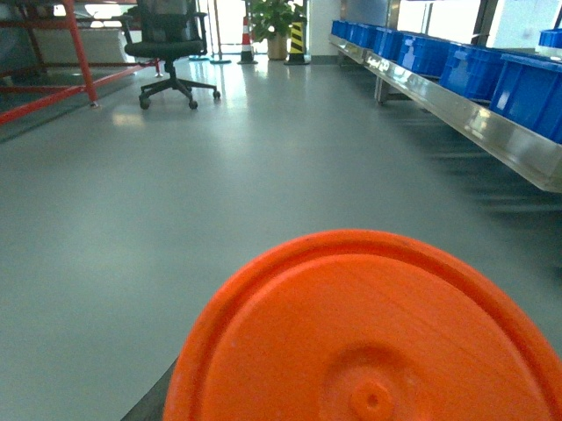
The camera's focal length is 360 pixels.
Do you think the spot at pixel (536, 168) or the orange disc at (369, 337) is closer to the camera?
orange disc at (369, 337)
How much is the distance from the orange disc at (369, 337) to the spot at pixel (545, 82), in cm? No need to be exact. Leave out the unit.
107
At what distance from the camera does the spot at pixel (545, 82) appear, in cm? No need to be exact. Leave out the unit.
87
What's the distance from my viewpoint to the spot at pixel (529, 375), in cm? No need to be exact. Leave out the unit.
7
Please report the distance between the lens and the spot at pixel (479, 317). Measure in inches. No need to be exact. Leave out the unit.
3
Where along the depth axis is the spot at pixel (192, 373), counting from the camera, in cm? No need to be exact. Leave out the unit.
8
